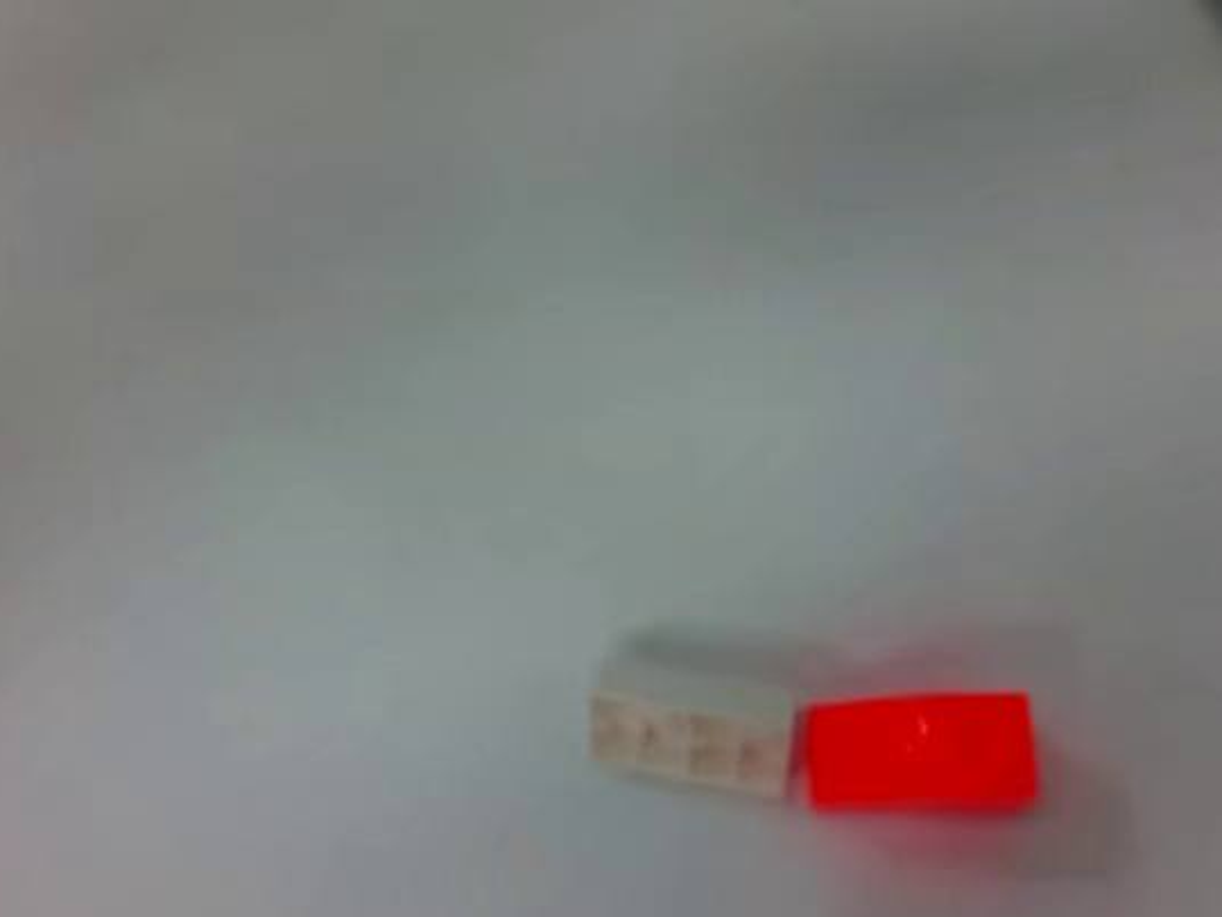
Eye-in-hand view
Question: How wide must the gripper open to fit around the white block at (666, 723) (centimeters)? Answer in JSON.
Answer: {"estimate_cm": 1.7}

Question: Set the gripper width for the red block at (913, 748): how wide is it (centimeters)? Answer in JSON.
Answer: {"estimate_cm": 1.7}

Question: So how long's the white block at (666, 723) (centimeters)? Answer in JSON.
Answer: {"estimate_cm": 3.3}

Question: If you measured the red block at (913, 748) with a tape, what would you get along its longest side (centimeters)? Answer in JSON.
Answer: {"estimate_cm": 3.4}

